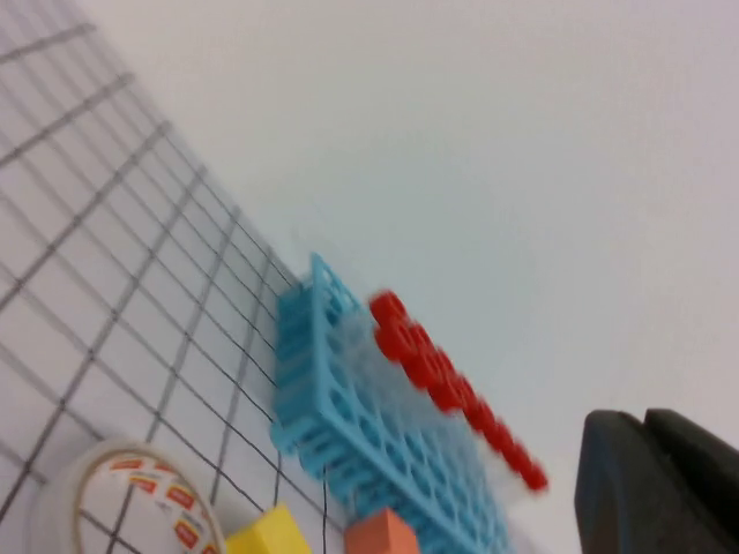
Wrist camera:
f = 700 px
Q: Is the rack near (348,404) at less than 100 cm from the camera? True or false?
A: True
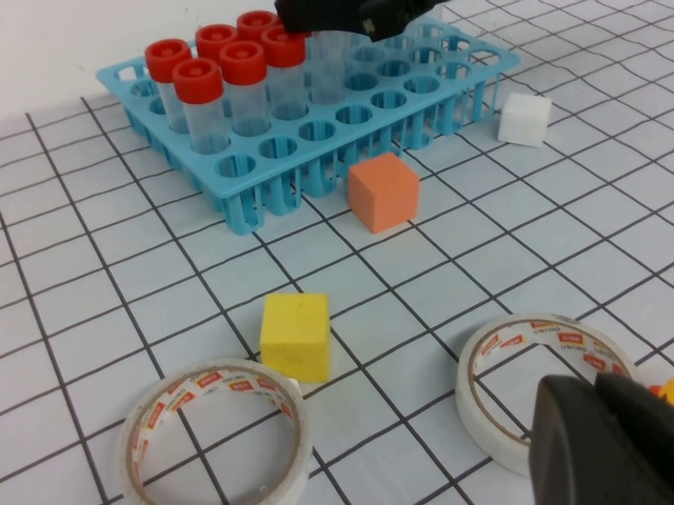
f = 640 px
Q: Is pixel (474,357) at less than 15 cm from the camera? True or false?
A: False
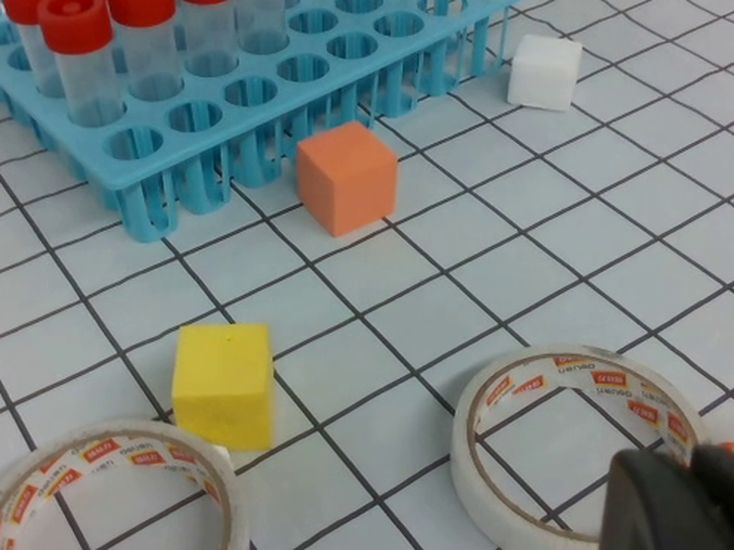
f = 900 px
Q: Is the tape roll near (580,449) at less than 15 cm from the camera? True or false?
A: False
